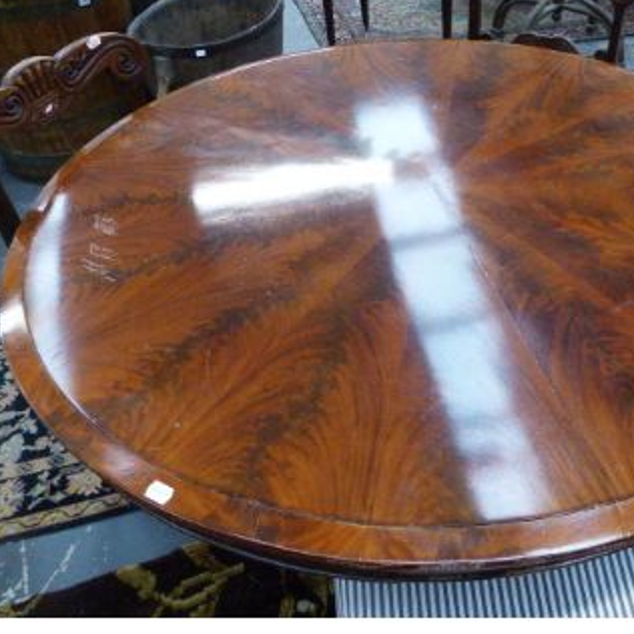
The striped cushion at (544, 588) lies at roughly 138.7 cm from the camera.
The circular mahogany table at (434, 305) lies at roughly 139.7 cm from the camera.
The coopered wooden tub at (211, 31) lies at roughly 304.8 cm from the camera.
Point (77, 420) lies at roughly 127.0 cm from the camera.
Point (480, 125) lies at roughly 176.0 cm from the camera.
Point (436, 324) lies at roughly 137.3 cm from the camera.
